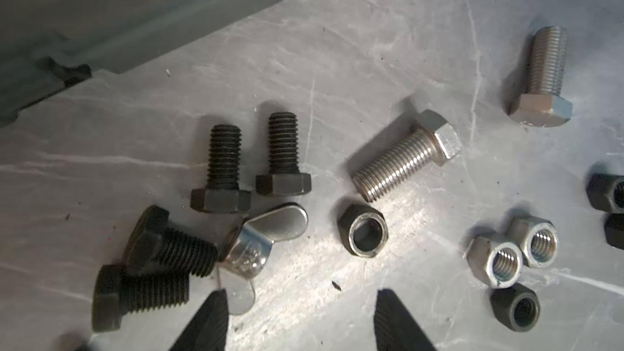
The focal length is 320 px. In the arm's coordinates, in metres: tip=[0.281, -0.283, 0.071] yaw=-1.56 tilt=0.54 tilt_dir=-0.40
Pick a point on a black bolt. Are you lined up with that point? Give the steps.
Black bolt: at (124, 293)
Where the gripper would land: (272, 246)
Error right in the image ~ -0.059 m
Error up in the image ~ -0.007 m
Image right, in the arm's axes = (cos(yaw), sin(yaw)) = (cos(-1.56), sin(-1.56)) = (0.011, -1.000)
Image up, in the arm's axes = (-sin(yaw), cos(yaw)) = (1.000, 0.011)
Move = error right * image right + error up * image up = -0.059 * (0.011, -1.000) + (-0.007) * (1.000, 0.011) = (-0.008, 0.059) m
New position = tip + move = (0.281, -0.283) + (-0.008, 0.059) = (0.273, -0.224) m
Distance to move = sqrt((-0.008)**2 + 0.059**2) = 0.060 m
Lined up (within 0.02 m)? 0.060 >= 0.02, so no
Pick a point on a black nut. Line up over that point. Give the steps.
Black nut: at (515, 301)
Where the gripper would land: (272, 246)
Error right in the image ~ 0.129 m
Error up in the image ~ -0.034 m
Image right, in the arm's axes = (cos(yaw), sin(yaw)) = (cos(-1.56), sin(-1.56)) = (0.011, -1.000)
Image up, in the arm's axes = (-sin(yaw), cos(yaw)) = (1.000, 0.011)
Move = error right * image right + error up * image up = 0.129 * (0.011, -1.000) + (-0.034) * (1.000, 0.011) = (-0.033, -0.129) m
New position = tip + move = (0.281, -0.283) + (-0.033, -0.129) = (0.248, -0.412) m
Distance to move = sqrt((-0.033)**2 + (-0.129)**2) = 0.133 m
Already lined up (within 0.02 m)? 0.133 >= 0.02, so no
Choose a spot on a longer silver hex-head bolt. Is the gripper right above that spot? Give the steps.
Longer silver hex-head bolt: at (431, 143)
Where the gripper would land: (272, 246)
Error right in the image ~ 0.071 m
Error up in the image ~ 0.045 m
Image right, in the arm's axes = (cos(yaw), sin(yaw)) = (cos(-1.56), sin(-1.56)) = (0.011, -1.000)
Image up, in the arm's axes = (-sin(yaw), cos(yaw)) = (1.000, 0.011)
Move = error right * image right + error up * image up = 0.071 * (0.011, -1.000) + 0.045 * (1.000, 0.011) = (0.046, -0.071) m
New position = tip + move = (0.281, -0.283) + (0.046, -0.071) = (0.327, -0.354) m
Distance to move = sqrt(0.046**2 + (-0.071)**2) = 0.085 m
Lined up (within 0.02 m)? 0.085 >= 0.02, so no
